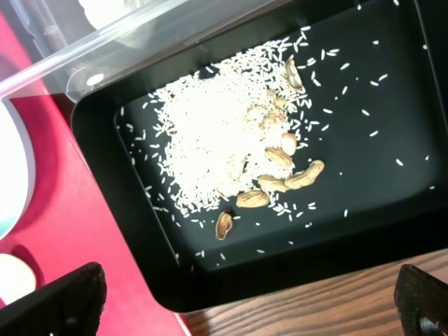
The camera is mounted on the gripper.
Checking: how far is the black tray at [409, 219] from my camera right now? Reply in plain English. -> Along the camera's viewing axis, the black tray is 0.241 m out.
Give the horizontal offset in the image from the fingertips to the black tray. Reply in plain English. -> The lateral move that lines the hand up with the black tray is 0.126 m right.
